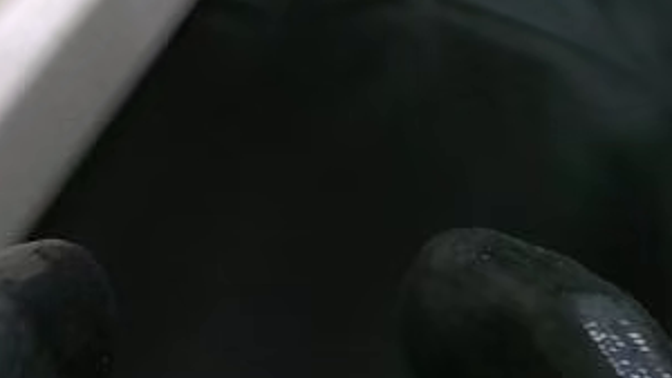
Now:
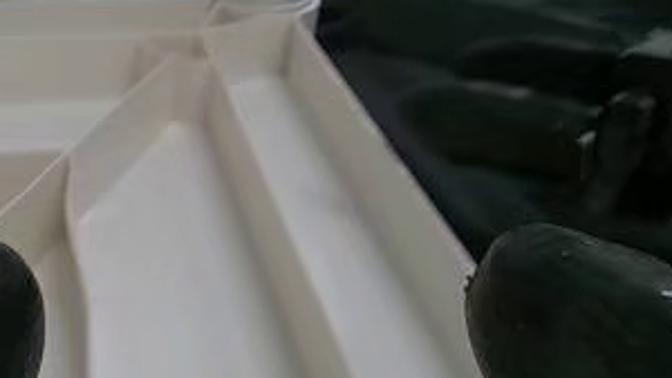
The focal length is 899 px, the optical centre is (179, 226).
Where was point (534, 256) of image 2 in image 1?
on the gripper
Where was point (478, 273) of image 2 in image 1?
on the gripper
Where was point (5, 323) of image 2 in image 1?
on the gripper
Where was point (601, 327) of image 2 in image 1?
on the gripper
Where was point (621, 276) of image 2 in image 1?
on the gripper
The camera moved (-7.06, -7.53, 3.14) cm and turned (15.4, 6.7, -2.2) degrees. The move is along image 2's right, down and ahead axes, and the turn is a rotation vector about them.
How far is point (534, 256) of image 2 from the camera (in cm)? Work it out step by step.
In image 1: it moves with the camera, so can't triangulate
Depth by eye: about 9.1 cm
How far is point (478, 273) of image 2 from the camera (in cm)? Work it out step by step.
In image 1: it moves with the camera, so can't triangulate
Depth by eye: about 10.2 cm
